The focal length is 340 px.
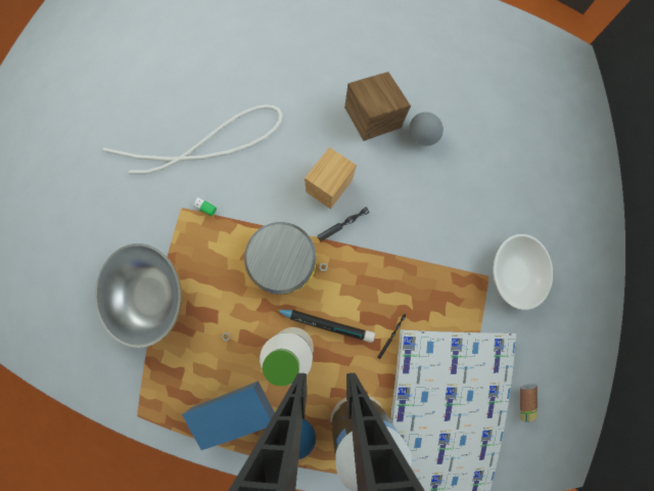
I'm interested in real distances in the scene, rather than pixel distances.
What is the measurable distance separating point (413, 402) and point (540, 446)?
0.249 m

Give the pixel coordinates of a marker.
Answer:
(328, 325)

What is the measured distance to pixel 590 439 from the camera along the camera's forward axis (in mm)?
379

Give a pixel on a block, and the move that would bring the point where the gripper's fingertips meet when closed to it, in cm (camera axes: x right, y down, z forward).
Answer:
(229, 416), offset (-11.5, 12.4, 17.3)

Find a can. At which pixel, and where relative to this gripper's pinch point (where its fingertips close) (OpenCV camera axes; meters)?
(280, 258), offset (-0.053, -0.062, 0.208)

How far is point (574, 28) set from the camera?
163.9 cm

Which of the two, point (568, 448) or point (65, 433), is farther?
point (65, 433)

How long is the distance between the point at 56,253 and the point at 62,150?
7.18 inches

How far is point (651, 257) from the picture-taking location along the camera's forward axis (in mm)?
372

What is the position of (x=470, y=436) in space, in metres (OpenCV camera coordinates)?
(0.191, 0.253, 0.369)

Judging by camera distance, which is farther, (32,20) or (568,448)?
(32,20)

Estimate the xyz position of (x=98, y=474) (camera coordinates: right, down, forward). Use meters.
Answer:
(-1.082, 1.082, 1.067)

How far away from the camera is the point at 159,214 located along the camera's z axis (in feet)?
1.400

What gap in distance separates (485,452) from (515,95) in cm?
56.9

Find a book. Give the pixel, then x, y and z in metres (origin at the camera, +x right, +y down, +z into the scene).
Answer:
[453,405], at (0.162, 0.205, 0.376)

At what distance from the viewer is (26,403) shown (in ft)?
3.613

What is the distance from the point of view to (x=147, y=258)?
39.6 centimetres

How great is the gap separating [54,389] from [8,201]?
35.5 centimetres

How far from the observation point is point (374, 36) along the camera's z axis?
0.492 meters

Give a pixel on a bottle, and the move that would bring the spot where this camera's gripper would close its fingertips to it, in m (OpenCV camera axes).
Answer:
(284, 360), offset (-0.034, 0.015, 0.081)

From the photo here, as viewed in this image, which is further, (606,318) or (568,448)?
(606,318)

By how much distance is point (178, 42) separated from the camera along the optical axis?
484mm
